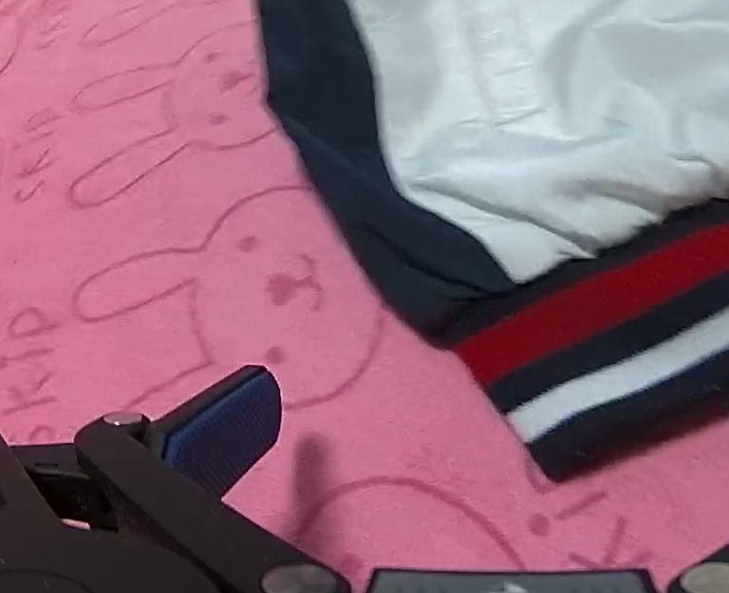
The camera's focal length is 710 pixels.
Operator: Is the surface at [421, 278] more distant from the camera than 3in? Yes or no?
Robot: Yes
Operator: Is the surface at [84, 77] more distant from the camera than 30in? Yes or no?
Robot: No
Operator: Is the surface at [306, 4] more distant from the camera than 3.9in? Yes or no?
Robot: Yes
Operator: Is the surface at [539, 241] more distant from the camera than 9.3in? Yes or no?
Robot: No
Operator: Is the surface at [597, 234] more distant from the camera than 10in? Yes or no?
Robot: No
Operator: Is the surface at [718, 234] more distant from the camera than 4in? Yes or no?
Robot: Yes
